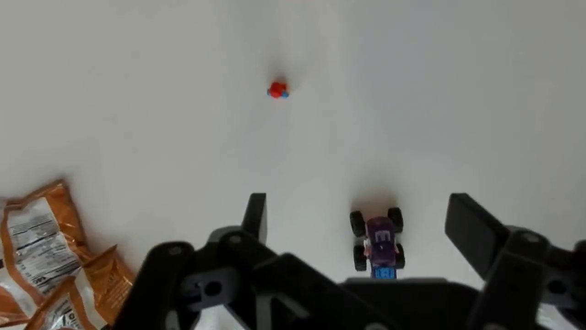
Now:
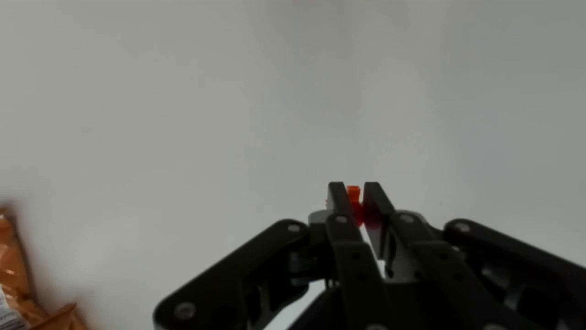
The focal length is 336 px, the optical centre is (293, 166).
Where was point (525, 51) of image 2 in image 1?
[410, 37]
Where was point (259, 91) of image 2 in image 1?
[232, 80]
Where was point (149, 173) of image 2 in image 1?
[160, 145]
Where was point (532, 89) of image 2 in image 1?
[418, 62]
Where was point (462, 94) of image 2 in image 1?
[371, 70]
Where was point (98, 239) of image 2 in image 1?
[128, 196]
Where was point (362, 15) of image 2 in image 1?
[297, 22]
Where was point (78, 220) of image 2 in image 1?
[113, 184]
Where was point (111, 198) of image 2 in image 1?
[135, 166]
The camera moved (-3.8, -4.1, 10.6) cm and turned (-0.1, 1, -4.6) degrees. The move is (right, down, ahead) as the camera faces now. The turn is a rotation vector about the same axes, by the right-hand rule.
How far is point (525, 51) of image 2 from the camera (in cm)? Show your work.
Same point in image 1: (410, 37)
Lens distortion: small
With the camera's turn undone = (410, 37) rotated by (0.1, -1, 4.6) degrees = (413, 47)
Disparity in x = 413 - 525 = -112 px
Pixels from centre = 413 - 293 = 120 px
Depth = (focal length * move right - pixels from centre * move ahead) / disparity = (336 * (-3.8) - 120 * 10.6) / (-112) = (-1276.8 - 1272) / (-112) = -2548.8 / (-112) = 22.8 cm
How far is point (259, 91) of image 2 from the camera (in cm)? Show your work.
Same point in image 1: (232, 80)
Lens distortion: small
With the camera's turn undone = (232, 80) rotated by (0.1, -1, 4.6) degrees = (233, 74)
Disparity in x = 233 - 259 = -26 px
Pixels from centre = 233 - 293 = -60 px
Depth = (focal length * move right - pixels from centre * move ahead) / disparity = (336 * (-3.8) - (-60) * 10.6) / (-26) = (-1276.8 - (-636)) / (-26) = -640.8 / (-26) = 24.6 cm
